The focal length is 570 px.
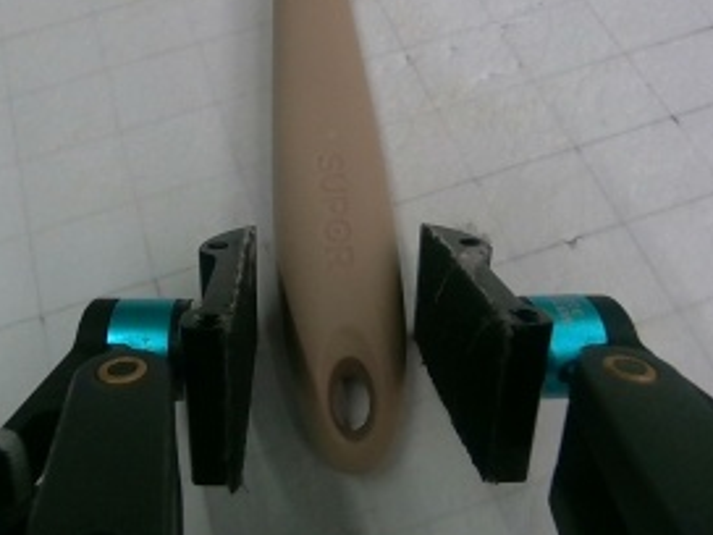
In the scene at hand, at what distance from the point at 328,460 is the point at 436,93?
0.09m

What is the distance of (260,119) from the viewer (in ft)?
0.43

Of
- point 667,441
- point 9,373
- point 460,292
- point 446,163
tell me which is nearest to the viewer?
point 667,441

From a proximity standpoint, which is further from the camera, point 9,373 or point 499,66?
point 499,66

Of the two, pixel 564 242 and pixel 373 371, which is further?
pixel 564 242

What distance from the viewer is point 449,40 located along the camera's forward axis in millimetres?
142

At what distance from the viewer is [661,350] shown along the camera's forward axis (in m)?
0.12

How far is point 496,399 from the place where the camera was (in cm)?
7.2

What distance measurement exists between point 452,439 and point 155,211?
0.08m

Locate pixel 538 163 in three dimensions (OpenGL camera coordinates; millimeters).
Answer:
(39, 23, -129)

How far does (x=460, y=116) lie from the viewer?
133 mm

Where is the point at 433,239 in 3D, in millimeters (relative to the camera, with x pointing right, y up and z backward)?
(12, 4, -91)

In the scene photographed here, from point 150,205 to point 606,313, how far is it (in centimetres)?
9.0

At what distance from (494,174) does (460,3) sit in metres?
0.05

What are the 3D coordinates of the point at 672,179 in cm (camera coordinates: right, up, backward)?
(6.6, 1.9, -13.0)

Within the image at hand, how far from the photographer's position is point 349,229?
0.09 metres

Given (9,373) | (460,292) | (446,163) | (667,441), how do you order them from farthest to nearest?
1. (446,163)
2. (9,373)
3. (460,292)
4. (667,441)

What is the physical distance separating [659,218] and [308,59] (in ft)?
0.26

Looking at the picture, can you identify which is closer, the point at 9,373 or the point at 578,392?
the point at 578,392

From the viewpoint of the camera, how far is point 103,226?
0.12m

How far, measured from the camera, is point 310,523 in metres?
0.10

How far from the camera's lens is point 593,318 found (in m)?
0.08

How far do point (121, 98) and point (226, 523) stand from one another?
98 millimetres
